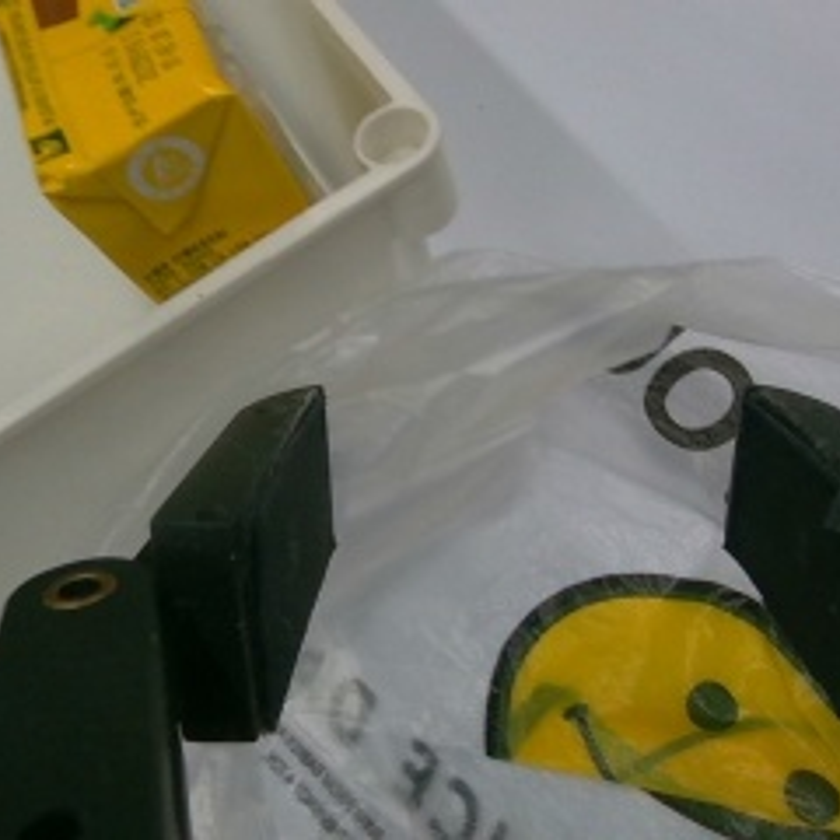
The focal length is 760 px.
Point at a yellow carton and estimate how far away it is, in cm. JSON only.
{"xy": [141, 141], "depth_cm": 13.6}
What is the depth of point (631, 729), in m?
0.181
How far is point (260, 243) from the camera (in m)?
0.157
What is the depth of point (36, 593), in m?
0.067
